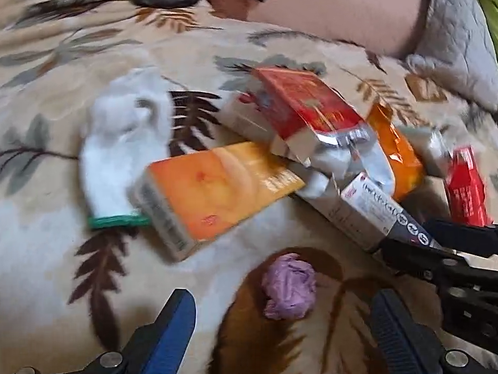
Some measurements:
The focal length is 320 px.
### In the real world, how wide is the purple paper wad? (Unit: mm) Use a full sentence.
The physical width of the purple paper wad comes out to 28 millimeters.

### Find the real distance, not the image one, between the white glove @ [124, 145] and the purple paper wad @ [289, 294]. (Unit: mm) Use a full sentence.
The distance separating the white glove and the purple paper wad is roughly 117 millimeters.

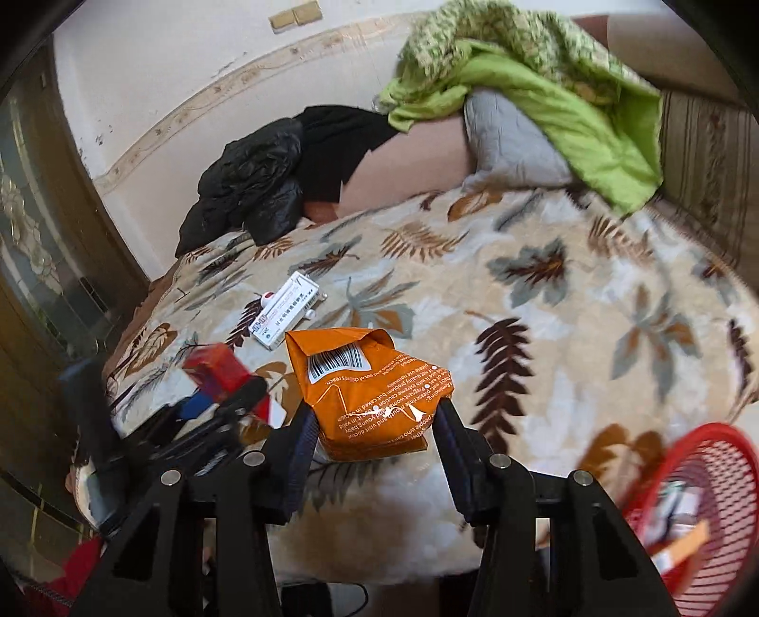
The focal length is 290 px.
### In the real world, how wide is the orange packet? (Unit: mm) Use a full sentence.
The physical width of the orange packet comes out to 67 millimeters.

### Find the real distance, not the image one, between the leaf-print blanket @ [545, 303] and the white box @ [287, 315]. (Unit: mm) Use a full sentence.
The distance separating the leaf-print blanket and the white box is roughly 330 millimeters.

